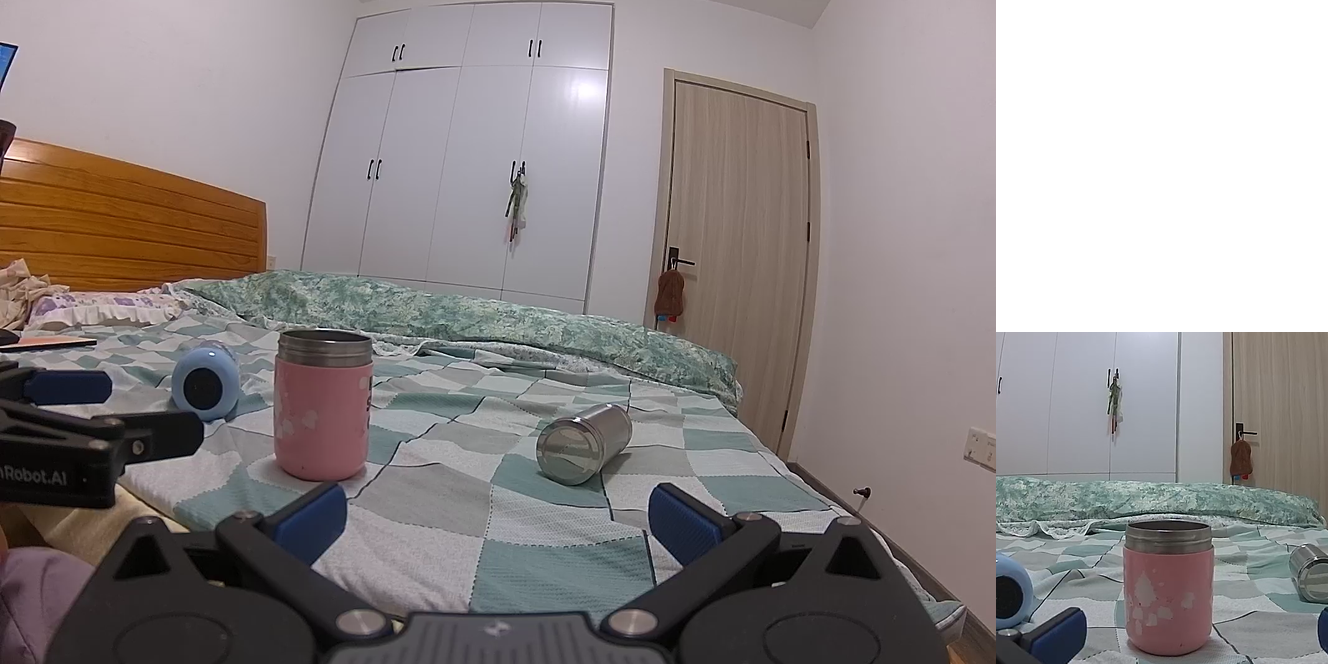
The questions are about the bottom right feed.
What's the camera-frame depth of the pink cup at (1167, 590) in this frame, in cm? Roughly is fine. 29 cm
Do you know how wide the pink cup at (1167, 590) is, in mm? 77 mm
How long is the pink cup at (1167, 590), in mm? 125 mm
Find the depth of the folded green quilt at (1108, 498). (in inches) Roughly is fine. 47 in
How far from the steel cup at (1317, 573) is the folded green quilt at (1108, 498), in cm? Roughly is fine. 88 cm
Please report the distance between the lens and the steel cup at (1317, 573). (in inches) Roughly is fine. 18 in
